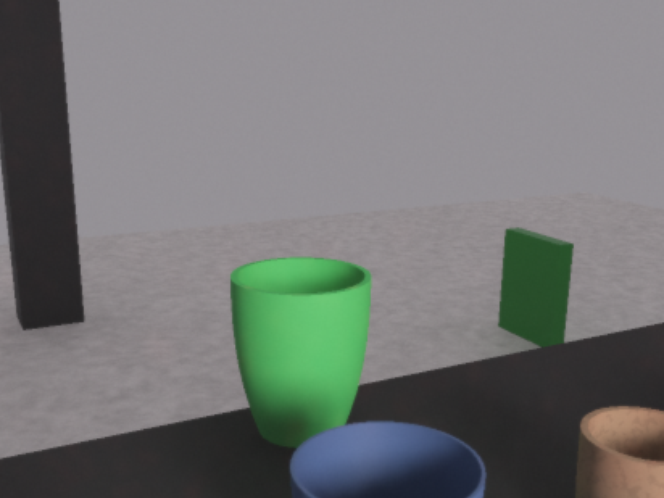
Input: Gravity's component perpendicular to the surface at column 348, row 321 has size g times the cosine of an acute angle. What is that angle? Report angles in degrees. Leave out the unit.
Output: 88
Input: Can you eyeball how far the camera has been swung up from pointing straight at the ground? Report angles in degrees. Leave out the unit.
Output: 76
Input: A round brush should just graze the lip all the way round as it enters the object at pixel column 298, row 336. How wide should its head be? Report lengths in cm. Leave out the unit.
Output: 5
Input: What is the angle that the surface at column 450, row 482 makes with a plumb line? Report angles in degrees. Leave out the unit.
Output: 6
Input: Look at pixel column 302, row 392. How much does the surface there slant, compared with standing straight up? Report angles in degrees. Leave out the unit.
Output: 10
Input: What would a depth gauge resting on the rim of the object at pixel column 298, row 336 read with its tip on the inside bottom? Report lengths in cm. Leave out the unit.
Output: 7
